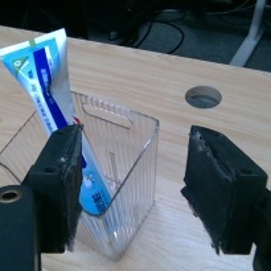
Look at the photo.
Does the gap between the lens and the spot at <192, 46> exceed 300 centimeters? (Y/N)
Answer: N
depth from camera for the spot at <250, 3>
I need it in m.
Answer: 1.796 meters
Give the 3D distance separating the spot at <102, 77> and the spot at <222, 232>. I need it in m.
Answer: 0.413 meters
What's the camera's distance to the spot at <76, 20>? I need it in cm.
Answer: 162.5 centimeters
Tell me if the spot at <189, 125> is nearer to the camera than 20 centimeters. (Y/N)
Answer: N
